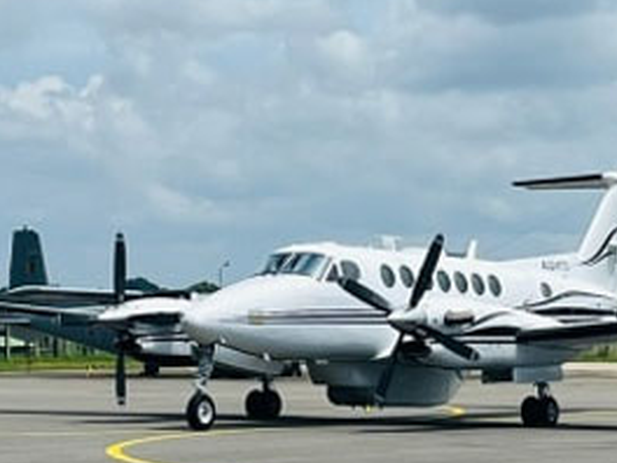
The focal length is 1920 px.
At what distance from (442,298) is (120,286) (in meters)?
7.14

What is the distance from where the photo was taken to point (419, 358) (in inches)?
1486

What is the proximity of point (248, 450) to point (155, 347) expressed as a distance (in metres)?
25.8

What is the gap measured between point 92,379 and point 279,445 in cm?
3864

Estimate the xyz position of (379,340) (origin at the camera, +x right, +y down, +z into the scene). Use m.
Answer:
(1.40, 2.14, 37.74)

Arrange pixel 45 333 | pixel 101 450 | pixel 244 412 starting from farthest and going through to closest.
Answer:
pixel 45 333, pixel 244 412, pixel 101 450

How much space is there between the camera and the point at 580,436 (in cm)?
3491

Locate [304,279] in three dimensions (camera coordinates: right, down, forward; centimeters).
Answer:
(-7, 92, 3696)

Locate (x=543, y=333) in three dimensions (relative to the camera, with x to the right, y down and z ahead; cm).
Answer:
(466, 202, 3797)

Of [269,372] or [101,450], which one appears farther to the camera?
[269,372]

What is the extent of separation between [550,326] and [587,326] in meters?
0.81

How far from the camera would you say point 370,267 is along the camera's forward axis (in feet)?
124

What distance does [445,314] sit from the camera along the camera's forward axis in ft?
122

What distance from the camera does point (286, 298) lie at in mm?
36470

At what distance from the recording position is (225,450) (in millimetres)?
30563

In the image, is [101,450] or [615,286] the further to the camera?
[615,286]

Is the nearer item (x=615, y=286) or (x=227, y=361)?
(x=227, y=361)

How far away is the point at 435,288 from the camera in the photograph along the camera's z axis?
38582 millimetres

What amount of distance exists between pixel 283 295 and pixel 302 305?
0.41 m

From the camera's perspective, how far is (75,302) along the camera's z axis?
62.9 m

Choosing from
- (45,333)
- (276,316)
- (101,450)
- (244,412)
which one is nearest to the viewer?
(101,450)

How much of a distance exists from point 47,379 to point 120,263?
29127mm

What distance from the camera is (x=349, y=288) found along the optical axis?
122 feet
